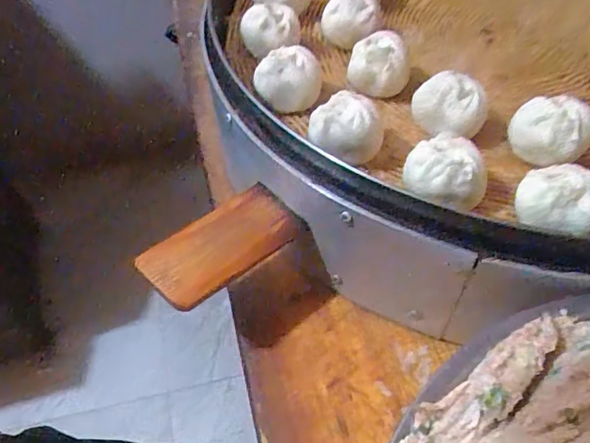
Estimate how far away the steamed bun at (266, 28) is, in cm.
36.1
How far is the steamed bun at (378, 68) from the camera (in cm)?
32.3
